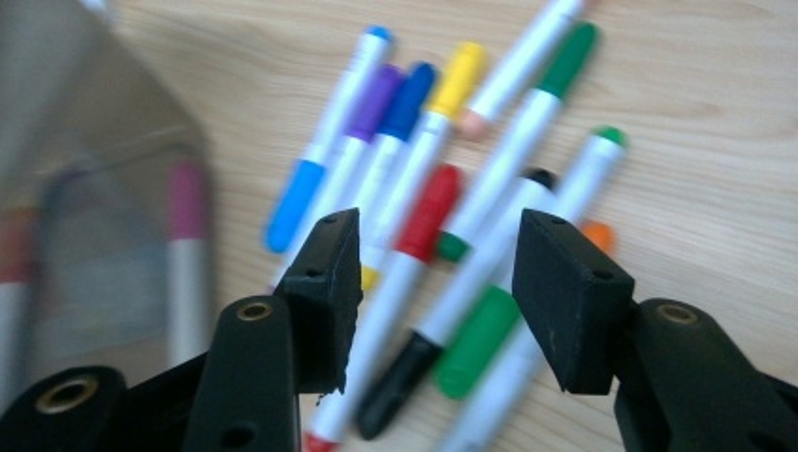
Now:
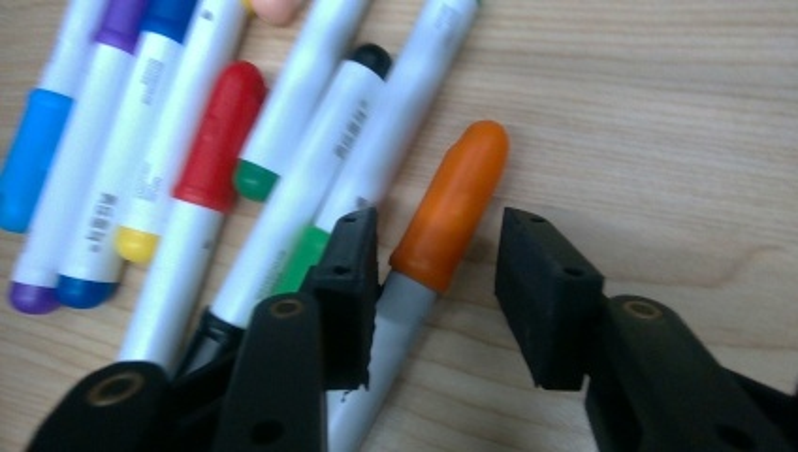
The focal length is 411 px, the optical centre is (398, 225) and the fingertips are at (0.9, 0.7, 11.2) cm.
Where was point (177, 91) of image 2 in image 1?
[405, 178]
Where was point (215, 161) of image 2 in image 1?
[426, 229]
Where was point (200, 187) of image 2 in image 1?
[415, 245]
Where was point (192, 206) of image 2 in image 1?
[408, 257]
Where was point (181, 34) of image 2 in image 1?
[406, 137]
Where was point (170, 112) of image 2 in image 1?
[398, 191]
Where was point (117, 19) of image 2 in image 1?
[364, 123]
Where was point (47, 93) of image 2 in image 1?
[311, 164]
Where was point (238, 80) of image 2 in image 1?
[447, 176]
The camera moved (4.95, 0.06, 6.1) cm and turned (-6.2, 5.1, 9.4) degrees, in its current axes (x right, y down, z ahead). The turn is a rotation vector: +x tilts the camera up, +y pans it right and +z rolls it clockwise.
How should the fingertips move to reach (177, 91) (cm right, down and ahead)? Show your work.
In image 1: (405, 178)
Lens distortion: small
With the camera's turn undone = (405, 178) rotated by (6.2, -5.1, -9.4) degrees = (357, 135)
Disparity in x = 357 - 177 = 180 px
Pixels from centre = 357 - 398 = -41 px
Depth = (focal length * move right - pixels from centre * move ahead) / disparity = (411 * 4.95 - (-41) * 6.1) / 180 = (2034.45 - (-250.1)) / 180 = 2284.55 / 180 = 12.7 cm
Right of the camera = (x - centre x) * depth / focal length = (177 - 398) * 12.7 / 411 = -6.8 cm
Down from the camera = (y - centre y) * depth / focal length = (91 - 225) * 12.7 / 411 = -4.1 cm
Offset = (right, down, depth) - fingertips = (-6.8, -4.1, 12.7) - (0.9, 0.7, 11.2) = (-7.7, -4.8, 1.5) cm
Between the fingers? no
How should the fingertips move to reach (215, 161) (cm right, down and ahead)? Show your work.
In image 1: (426, 229)
Lens distortion: small
With the camera's turn undone = (426, 229) rotated by (6.2, -5.1, -9.4) degrees = (386, 183)
Disparity in x = 386 - 215 = 171 px
Pixels from centre = 386 - 398 = -12 px
Depth = (focal length * move right - pixels from centre * move ahead) / disparity = (411 * 4.95 - (-12) * 6.1) / 171 = (2034.45 - (-73.2)) / 171 = 2107.65 / 171 = 12.3 cm
Right of the camera = (x - centre x) * depth / focal length = (215 - 398) * 12.3 / 411 = -5.5 cm
Down from the camera = (y - centre y) * depth / focal length = (161 - 225) * 12.3 / 411 = -1.9 cm
Offset = (right, down, depth) - fingertips = (-5.5, -1.9, 12.3) - (0.9, 0.7, 11.2) = (-6.4, -2.6, 1.1) cm
Between the fingers? no
